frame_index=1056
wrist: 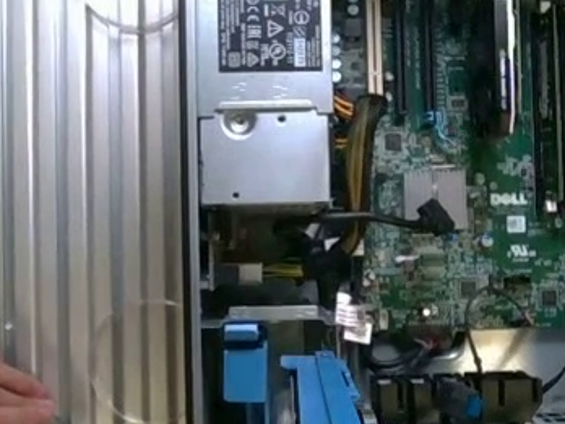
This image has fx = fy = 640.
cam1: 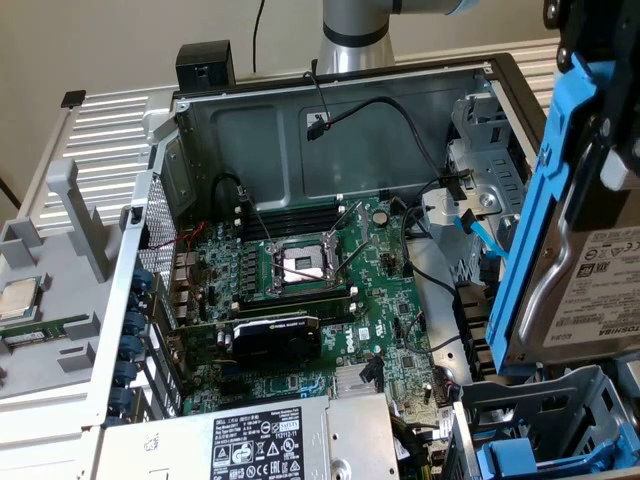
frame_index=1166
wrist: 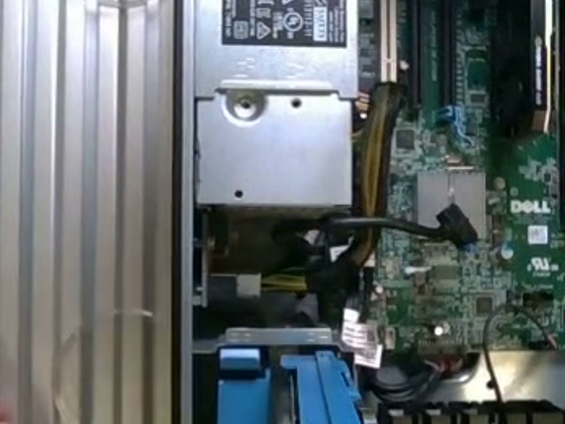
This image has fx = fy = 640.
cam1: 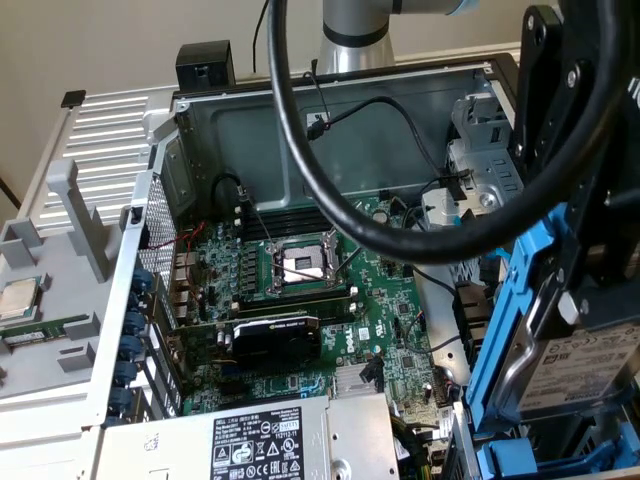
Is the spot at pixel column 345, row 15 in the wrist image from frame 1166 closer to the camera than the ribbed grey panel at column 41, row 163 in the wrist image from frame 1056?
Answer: yes
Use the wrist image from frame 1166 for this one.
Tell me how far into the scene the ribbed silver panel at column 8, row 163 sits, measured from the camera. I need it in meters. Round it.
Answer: 0.43 m
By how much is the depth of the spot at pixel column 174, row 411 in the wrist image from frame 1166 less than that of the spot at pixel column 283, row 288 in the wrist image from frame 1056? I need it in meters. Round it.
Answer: 0.15 m
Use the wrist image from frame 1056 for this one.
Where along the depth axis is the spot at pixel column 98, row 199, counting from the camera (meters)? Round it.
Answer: 0.48 m
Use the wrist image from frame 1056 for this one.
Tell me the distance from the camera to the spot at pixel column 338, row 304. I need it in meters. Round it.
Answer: 0.40 m
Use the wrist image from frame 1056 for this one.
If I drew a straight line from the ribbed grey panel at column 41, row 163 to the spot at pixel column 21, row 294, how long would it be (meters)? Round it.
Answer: 0.10 m
